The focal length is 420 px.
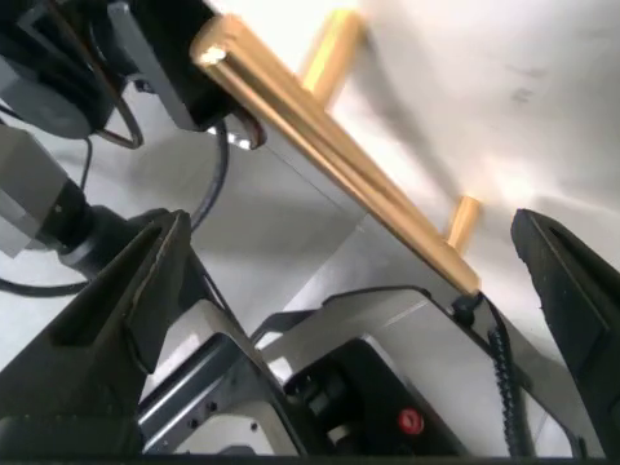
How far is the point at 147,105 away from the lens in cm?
66.6

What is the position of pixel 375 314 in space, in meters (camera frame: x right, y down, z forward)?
(0.093, 0.118, 0.605)

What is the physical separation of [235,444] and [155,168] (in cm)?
47.7

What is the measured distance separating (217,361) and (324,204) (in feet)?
1.698

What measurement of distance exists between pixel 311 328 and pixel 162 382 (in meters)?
0.284

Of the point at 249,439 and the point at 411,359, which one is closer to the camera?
the point at 249,439

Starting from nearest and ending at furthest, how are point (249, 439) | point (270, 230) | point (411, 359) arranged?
point (249, 439)
point (411, 359)
point (270, 230)

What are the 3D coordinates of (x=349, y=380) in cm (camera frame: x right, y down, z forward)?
(5.6, 21.0, 60.0)

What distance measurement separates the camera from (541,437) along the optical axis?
0.419 meters

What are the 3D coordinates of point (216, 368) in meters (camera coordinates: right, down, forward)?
(-0.096, 0.140, 0.437)

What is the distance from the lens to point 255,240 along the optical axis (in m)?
0.880

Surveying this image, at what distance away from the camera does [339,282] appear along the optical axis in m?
0.946

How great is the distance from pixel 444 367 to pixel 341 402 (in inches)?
6.71

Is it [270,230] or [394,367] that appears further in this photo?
[270,230]

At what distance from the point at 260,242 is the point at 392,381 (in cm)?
43.7

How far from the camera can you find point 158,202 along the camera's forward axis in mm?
745

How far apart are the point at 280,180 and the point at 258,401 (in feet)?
1.585

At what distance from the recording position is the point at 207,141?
72.8 cm

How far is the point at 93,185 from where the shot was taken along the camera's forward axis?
68.7 cm

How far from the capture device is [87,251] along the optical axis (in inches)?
18.43

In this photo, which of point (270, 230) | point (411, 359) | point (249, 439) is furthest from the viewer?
point (270, 230)

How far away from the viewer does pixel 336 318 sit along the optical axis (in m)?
0.653

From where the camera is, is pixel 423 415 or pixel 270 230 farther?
pixel 270 230
